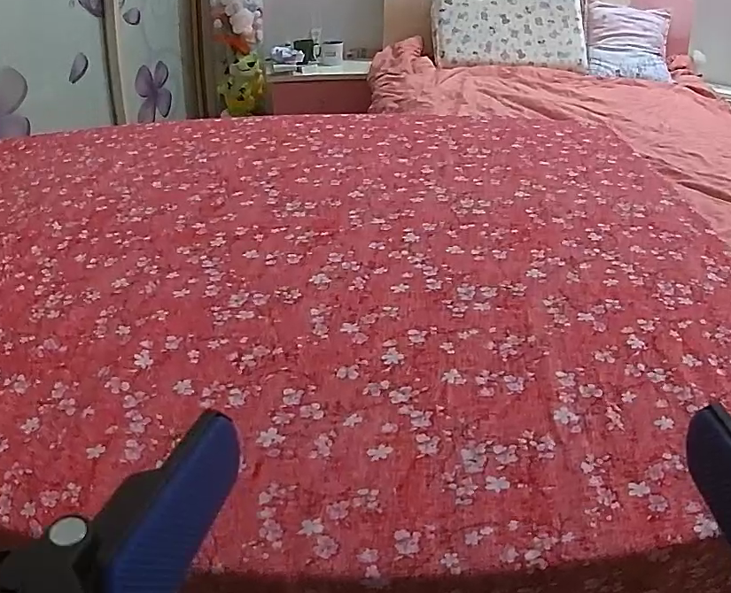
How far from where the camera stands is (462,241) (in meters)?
0.397

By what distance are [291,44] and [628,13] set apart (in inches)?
60.93

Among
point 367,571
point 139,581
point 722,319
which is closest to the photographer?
point 139,581

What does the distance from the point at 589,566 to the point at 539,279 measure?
209 mm

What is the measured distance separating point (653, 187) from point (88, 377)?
510 millimetres

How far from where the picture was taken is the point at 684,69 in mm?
2051

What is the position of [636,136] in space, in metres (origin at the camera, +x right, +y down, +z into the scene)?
(0.790, -0.475, 1.417)

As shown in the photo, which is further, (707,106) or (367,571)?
(707,106)

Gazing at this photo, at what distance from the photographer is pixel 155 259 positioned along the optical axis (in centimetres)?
38.4

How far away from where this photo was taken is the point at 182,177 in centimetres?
50.9

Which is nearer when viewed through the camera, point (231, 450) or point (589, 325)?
point (231, 450)

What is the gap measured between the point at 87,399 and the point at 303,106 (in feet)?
6.679

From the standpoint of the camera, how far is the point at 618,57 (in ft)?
6.576

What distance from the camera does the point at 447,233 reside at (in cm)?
40.9

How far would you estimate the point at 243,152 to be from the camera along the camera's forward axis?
1.836 ft

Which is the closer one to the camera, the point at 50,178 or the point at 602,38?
the point at 50,178

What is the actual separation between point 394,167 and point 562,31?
1.939 metres

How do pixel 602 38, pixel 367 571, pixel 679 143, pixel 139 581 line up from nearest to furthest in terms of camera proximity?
pixel 139 581
pixel 367 571
pixel 679 143
pixel 602 38

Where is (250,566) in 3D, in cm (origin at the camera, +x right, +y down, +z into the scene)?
(-4.9, 10.6, 19.4)

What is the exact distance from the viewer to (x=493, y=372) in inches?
11.10

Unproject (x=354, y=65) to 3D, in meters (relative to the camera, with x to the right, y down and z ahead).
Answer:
(-0.070, -0.959, 2.146)

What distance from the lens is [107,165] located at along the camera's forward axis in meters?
0.552

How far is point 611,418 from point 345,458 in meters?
0.132
